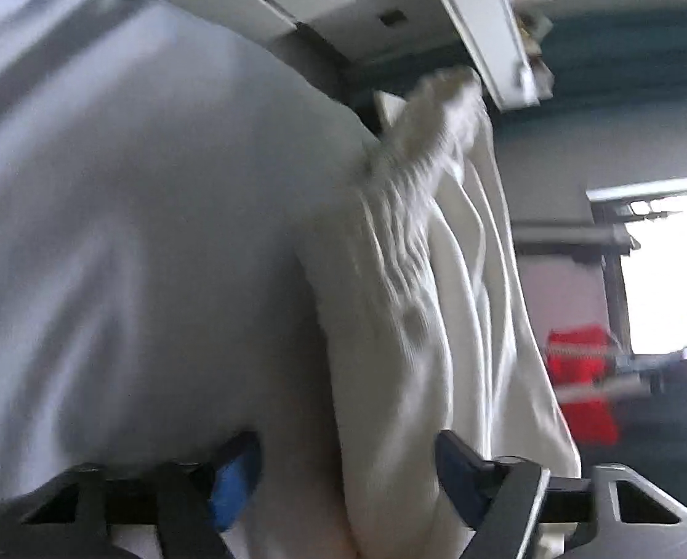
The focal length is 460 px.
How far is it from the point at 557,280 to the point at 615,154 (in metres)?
0.59

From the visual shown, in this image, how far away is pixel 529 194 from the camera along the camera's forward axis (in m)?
1.74

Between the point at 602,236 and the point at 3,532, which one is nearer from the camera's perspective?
the point at 3,532

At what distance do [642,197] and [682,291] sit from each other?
411 millimetres

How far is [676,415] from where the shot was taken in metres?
1.32

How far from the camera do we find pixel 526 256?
1027mm

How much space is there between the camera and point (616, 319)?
1557 mm

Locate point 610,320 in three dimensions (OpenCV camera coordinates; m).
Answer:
(1.037, 0.136, 1.566)

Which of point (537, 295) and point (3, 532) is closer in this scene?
point (3, 532)

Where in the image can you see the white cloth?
[425, 318]

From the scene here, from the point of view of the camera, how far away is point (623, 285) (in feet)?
5.11

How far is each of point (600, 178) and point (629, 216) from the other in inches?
7.67

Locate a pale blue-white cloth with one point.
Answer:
(56, 220)

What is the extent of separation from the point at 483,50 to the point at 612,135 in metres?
0.75

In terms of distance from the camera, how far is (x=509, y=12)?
1.03 metres

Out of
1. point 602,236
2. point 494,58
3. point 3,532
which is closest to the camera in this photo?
point 3,532

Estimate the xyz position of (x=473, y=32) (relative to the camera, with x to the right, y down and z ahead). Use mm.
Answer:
(358, -705, 1128)

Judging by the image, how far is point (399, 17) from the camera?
158.2 centimetres

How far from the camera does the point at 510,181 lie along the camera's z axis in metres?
1.77
